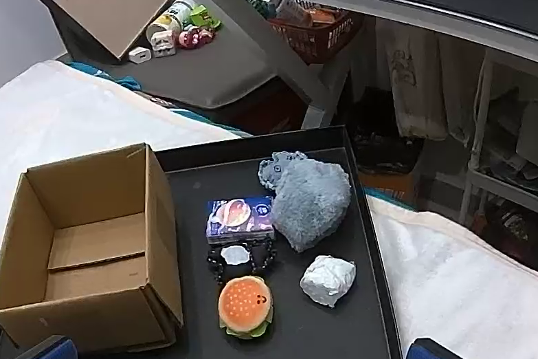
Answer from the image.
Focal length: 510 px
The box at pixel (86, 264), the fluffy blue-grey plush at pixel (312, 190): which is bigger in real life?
the box
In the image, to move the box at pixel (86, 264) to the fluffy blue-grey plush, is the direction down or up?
up
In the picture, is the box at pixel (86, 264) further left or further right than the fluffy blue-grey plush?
left
